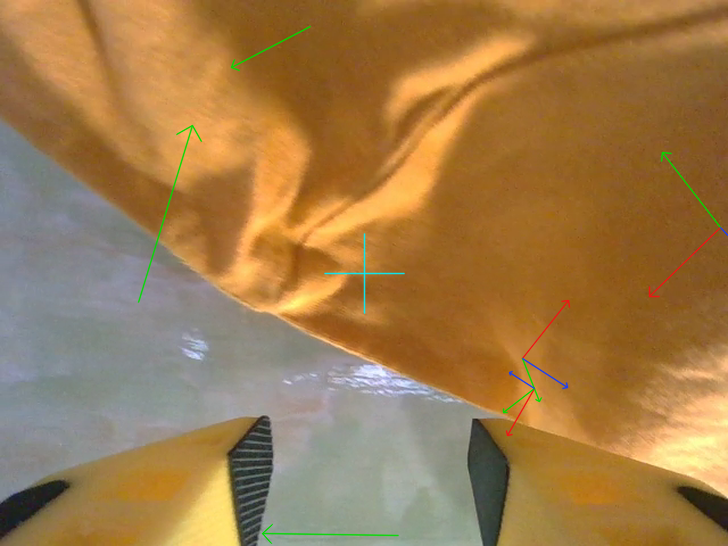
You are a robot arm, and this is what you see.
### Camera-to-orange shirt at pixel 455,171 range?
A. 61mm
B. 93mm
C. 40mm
B

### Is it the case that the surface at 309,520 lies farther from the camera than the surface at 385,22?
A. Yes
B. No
A

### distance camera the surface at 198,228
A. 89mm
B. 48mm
A

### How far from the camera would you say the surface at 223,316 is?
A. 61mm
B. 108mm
B

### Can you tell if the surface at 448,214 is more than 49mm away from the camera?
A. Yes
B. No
A

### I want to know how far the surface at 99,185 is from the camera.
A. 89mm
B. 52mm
A

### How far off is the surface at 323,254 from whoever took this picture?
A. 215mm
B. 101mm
B

